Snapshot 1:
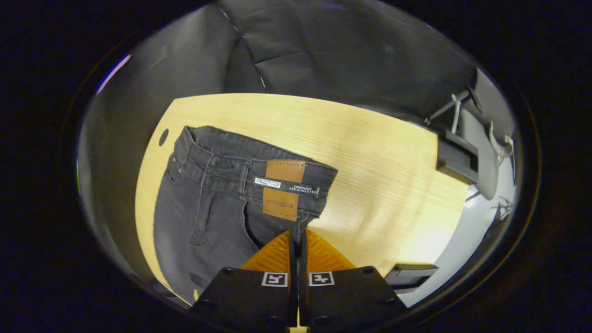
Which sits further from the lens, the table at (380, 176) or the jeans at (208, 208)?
The jeans.

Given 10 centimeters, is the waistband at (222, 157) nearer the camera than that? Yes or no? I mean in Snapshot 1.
No.

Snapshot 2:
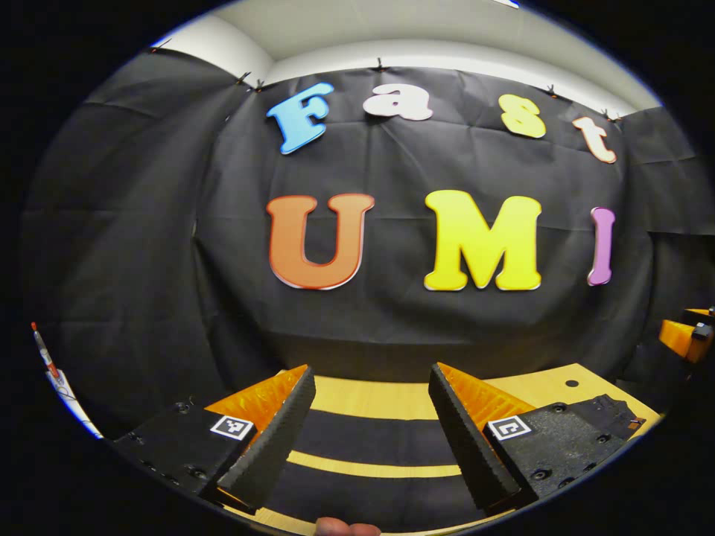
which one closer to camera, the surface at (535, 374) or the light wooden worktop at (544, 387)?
The light wooden worktop at (544, 387).

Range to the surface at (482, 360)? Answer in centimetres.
~57.3 centimeters.

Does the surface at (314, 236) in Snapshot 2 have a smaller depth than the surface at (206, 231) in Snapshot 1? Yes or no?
No.

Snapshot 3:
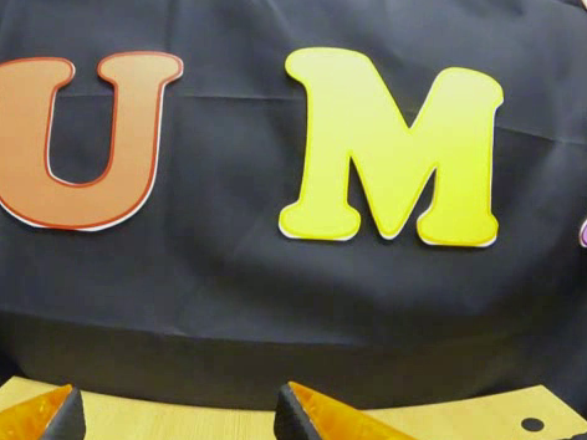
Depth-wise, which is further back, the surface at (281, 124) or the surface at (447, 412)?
The surface at (447, 412).

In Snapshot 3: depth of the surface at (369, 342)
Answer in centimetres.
~54.1 centimeters.

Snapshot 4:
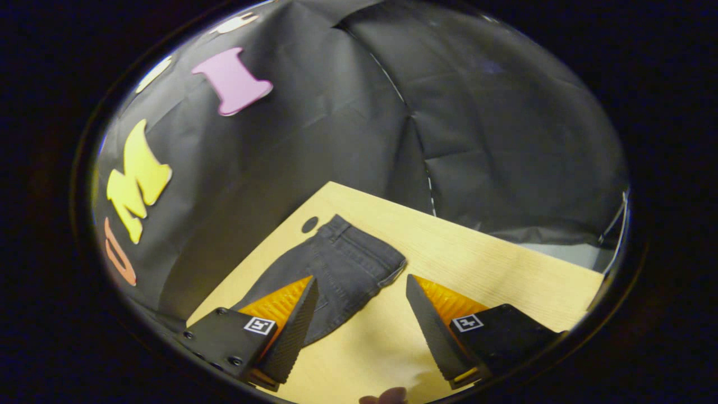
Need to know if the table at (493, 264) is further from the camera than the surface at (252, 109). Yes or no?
No.

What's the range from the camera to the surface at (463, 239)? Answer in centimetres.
~17.0 centimeters.

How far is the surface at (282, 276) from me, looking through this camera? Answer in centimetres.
~27.0 centimeters.

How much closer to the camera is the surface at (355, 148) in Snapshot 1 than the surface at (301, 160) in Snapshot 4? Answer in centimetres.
33.1 centimeters.

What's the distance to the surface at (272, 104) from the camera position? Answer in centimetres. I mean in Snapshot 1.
~19.1 centimeters.

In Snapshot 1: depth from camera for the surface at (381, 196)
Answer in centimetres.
~12.2 centimeters.

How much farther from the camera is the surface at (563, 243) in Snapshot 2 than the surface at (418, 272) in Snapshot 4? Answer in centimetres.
32.5 centimeters.

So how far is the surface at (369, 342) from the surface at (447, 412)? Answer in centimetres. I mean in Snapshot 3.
~25.8 centimeters.

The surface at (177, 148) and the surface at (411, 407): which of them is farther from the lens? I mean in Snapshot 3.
The surface at (411, 407).

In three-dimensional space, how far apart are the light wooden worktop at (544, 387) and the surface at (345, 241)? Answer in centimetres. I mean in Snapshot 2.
~78.4 centimeters.

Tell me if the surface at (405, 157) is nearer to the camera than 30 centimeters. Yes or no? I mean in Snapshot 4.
No.

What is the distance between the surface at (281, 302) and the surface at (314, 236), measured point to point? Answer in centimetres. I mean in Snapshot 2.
~23.3 centimeters.

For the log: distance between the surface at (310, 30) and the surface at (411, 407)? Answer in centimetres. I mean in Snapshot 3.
~68.8 centimeters.

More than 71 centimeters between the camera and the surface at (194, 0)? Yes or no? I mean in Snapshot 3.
No.

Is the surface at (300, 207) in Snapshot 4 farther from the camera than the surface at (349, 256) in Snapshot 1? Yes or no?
Yes.

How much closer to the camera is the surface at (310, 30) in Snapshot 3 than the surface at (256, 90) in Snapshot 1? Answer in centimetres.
15.2 centimeters.

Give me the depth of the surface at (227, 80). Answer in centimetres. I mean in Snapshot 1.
~45.9 centimeters.

